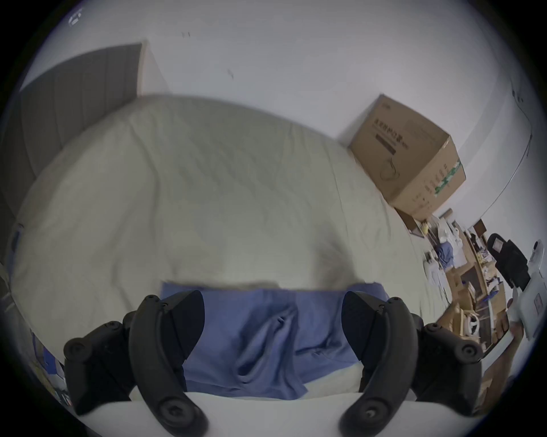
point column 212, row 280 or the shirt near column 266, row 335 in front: The shirt near column 266, row 335.
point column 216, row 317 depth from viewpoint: 18.7 centimetres.
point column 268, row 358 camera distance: 16.4 centimetres.
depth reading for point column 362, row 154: 92.0 centimetres.
